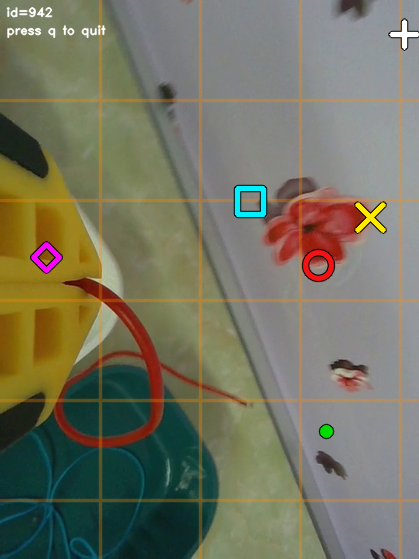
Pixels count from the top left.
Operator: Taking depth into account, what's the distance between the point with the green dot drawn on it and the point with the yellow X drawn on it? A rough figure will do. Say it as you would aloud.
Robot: Twenty-six centimetres
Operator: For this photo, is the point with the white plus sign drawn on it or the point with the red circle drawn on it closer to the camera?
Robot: The point with the white plus sign drawn on it
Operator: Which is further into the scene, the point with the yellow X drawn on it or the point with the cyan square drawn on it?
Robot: The point with the cyan square drawn on it
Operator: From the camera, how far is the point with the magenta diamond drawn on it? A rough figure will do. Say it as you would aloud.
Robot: Seven centimetres
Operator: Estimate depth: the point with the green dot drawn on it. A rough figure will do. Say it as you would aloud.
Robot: Forty centimetres
